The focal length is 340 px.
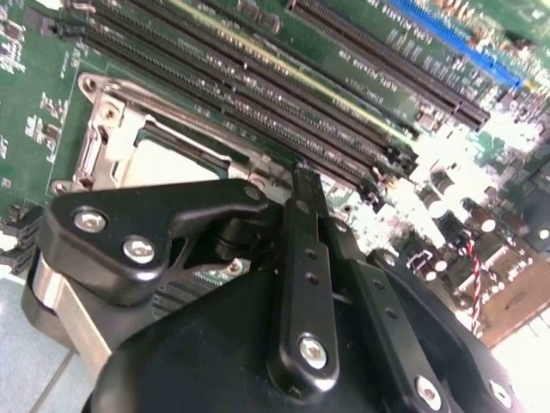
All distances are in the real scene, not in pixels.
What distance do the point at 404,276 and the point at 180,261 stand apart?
0.073 metres

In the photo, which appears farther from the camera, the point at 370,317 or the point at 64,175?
the point at 64,175

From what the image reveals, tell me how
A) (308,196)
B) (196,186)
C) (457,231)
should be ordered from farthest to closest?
(457,231)
(308,196)
(196,186)

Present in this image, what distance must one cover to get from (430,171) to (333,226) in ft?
0.206

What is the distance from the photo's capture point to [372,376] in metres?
0.073

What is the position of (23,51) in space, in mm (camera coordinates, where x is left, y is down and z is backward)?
(101, -62, -136)

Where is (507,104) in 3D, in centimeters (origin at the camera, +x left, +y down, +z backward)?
(-9.6, -4.1, -13.9)

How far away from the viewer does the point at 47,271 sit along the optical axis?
73 millimetres

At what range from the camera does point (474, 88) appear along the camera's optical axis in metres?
0.137

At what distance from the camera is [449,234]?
163 millimetres

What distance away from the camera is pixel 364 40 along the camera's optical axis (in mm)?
121

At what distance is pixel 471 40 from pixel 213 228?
102mm

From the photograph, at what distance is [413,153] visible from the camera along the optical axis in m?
0.143

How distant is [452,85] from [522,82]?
0.023 metres

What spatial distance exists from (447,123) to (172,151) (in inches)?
4.64

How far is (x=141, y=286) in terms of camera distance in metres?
0.070

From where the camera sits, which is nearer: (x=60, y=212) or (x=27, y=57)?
(x=60, y=212)

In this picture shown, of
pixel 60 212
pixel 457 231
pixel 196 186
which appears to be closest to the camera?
pixel 60 212

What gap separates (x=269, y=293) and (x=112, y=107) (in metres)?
0.106

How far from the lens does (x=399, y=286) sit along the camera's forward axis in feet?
0.357

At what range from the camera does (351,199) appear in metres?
0.163

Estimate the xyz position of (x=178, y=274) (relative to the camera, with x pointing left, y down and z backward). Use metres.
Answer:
(0.028, 0.021, -0.100)

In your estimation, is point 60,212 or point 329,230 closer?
point 60,212
